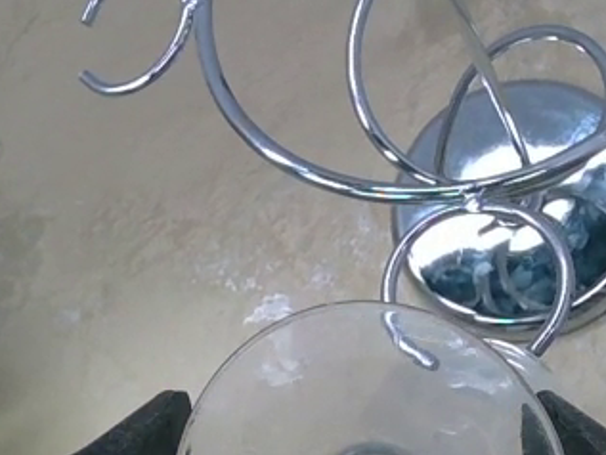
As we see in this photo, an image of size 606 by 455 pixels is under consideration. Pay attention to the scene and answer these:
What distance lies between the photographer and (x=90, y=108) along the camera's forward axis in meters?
0.582

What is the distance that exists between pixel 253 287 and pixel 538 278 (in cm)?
18.1

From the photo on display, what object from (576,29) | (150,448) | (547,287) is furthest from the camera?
(576,29)

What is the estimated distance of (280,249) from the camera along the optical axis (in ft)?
1.578

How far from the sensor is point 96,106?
0.580 meters

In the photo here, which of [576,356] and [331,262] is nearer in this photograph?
[576,356]

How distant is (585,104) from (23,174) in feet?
1.342

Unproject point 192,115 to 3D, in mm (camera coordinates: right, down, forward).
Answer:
(-75, -75, 540)

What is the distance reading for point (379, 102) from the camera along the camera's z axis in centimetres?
48.0

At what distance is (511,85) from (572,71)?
0.120 feet

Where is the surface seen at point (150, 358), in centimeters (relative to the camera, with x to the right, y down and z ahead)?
(-10.1, 8.7, 50.0)

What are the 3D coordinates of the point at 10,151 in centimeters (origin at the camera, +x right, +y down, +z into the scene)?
(-22.3, -5.6, 60.5)

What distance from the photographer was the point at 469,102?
1.418 ft

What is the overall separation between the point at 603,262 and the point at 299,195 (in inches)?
7.66

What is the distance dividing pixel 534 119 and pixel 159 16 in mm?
297

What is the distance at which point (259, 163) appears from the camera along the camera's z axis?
0.505 meters

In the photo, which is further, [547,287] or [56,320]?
[56,320]

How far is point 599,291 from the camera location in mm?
374

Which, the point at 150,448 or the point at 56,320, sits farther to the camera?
the point at 56,320

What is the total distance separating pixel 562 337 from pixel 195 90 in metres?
0.303

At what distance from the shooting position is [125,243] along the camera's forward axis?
534 millimetres

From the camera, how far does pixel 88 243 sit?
548mm

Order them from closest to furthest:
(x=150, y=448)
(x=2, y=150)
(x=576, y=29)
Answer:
(x=150, y=448)
(x=576, y=29)
(x=2, y=150)
